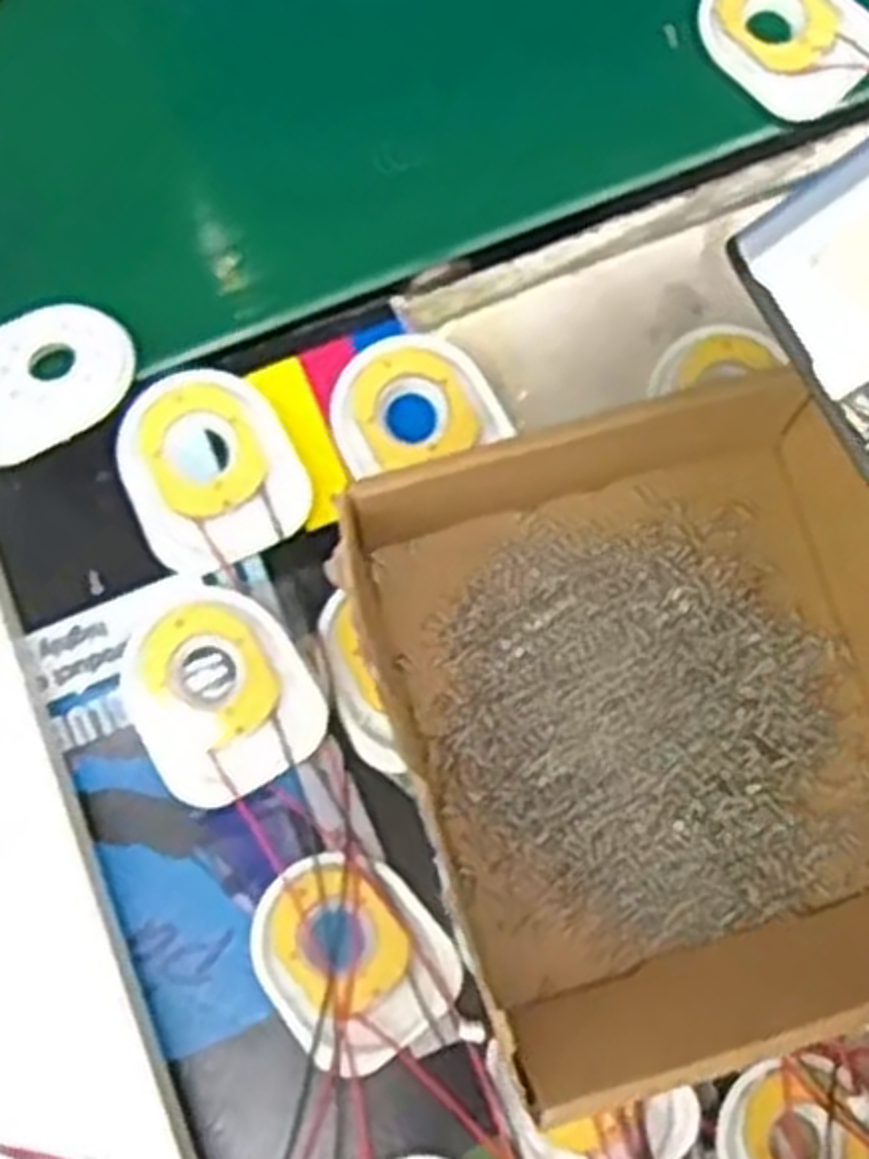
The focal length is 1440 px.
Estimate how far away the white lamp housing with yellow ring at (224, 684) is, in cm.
40.6
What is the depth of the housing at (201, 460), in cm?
42.3
